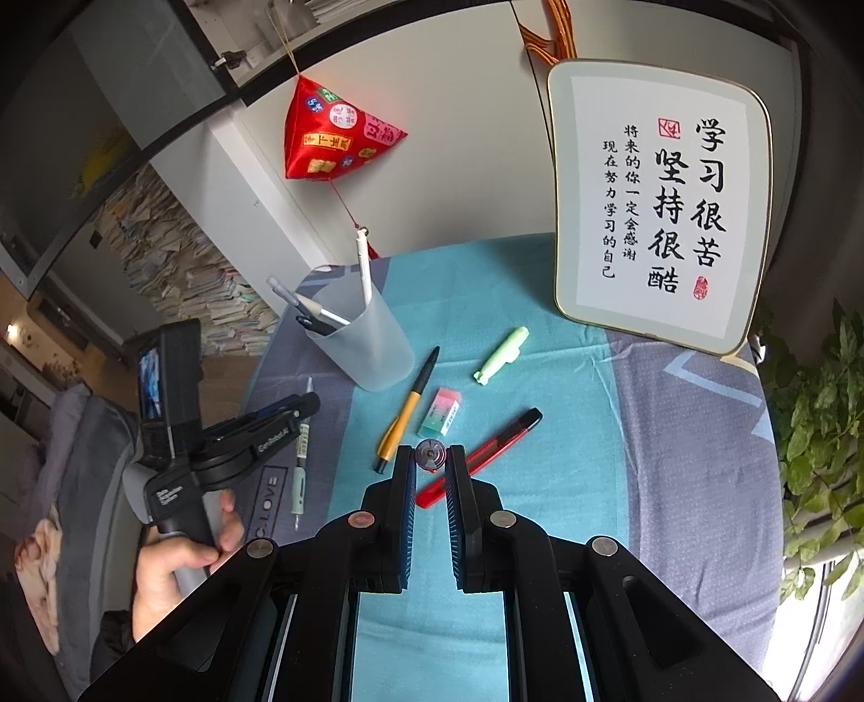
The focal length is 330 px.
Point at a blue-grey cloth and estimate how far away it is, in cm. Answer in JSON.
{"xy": [674, 432], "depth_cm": 20.8}
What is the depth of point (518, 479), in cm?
23.9
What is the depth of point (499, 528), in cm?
7.5
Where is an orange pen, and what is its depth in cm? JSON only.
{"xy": [408, 413], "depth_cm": 29.8}
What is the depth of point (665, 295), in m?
0.23
